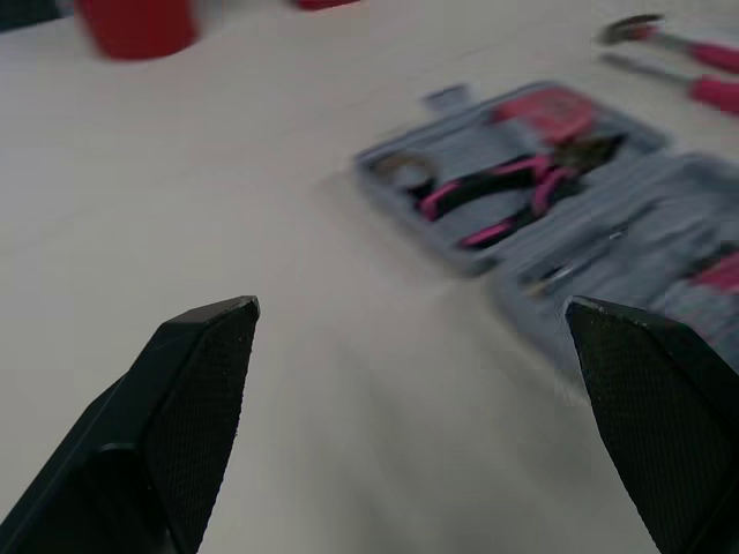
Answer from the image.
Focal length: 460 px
Under 50 centimetres from the camera, the point at (520, 199)?
Yep

How far is the point at (520, 199) to the point at (150, 55)? No need to be exact. Don't use digits.
Thirty-nine centimetres

I want the one farther from the camera, the point at (150, 55) or the point at (676, 507).
The point at (150, 55)

Between the point at (381, 528) and the point at (625, 283), which is further from where the shot was taken?
The point at (625, 283)

Depth comparison between the point at (388, 304) and the point at (478, 199): which is farther?
The point at (478, 199)

Estimate the real-world distance between the point at (478, 199) and the point at (625, 283). No need to be exact. Don't use digits.
Ten centimetres

Measure the point at (381, 528) to the point at (388, 304), straight line. No need to be exact. Don't use digits.
Eleven centimetres

